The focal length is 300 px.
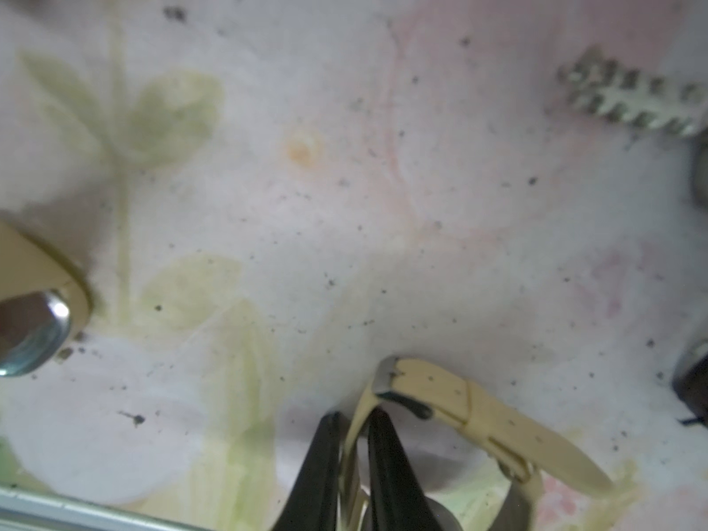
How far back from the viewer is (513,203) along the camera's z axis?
0.07m

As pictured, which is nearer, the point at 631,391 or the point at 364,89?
the point at 364,89

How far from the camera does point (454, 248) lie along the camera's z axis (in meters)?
0.08

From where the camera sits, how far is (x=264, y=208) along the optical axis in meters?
0.07

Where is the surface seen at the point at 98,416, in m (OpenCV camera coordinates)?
(-0.078, 0.043, 0.091)

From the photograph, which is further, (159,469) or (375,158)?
(159,469)

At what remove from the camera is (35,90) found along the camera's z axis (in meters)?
0.06

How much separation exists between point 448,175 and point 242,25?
0.166ft

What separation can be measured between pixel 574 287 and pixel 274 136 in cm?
8.5

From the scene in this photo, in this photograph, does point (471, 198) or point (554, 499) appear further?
point (554, 499)

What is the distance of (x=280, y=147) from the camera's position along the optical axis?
0.212 feet

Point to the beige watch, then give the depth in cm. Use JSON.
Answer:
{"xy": [459, 399], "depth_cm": 8.1}

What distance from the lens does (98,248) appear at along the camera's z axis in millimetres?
71

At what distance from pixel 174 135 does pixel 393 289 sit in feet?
0.20

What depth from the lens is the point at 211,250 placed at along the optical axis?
7.3 cm

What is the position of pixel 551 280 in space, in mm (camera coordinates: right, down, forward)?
(53, 4, 81)

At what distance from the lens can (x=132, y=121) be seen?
0.06 meters
